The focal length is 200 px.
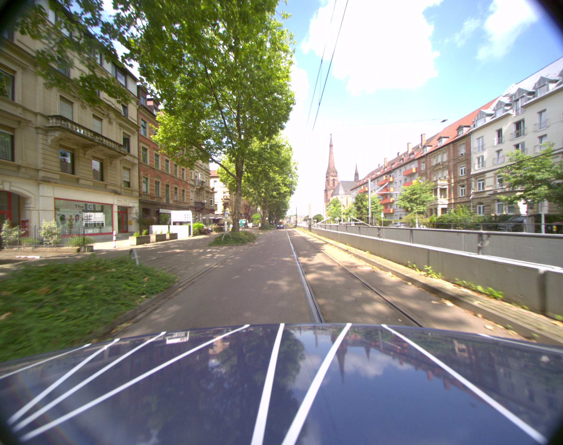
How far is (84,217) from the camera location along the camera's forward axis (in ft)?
55.1

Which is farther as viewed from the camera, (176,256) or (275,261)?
(176,256)

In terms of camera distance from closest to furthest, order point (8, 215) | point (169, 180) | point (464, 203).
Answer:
1. point (8, 215)
2. point (169, 180)
3. point (464, 203)

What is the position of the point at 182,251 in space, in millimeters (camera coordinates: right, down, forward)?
(-5629, 1534, 11181)

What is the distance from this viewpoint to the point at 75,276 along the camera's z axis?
12.1 feet

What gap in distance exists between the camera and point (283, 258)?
29.8 ft

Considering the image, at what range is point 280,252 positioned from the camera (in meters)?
10.9

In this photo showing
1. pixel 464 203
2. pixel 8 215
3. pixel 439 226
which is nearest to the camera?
pixel 8 215

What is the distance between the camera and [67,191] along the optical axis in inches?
572

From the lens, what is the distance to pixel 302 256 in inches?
369

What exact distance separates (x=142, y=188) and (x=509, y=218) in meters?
44.1

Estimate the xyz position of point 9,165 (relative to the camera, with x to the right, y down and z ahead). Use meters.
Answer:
(-16.06, -3.48, 11.62)

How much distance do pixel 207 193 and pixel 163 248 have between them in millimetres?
31243

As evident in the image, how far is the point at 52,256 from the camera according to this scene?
31.3ft

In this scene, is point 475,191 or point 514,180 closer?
point 514,180

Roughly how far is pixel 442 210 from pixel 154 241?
46124mm

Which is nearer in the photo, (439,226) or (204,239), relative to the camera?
(204,239)

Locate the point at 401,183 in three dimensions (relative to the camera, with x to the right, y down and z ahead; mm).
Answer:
(30889, -10731, 51227)

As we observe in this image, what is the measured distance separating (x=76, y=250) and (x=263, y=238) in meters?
14.1

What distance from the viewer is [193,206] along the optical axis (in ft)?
115

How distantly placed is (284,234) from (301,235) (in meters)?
4.21

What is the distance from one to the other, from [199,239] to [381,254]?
1655 centimetres

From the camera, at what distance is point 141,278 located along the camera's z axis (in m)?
4.47
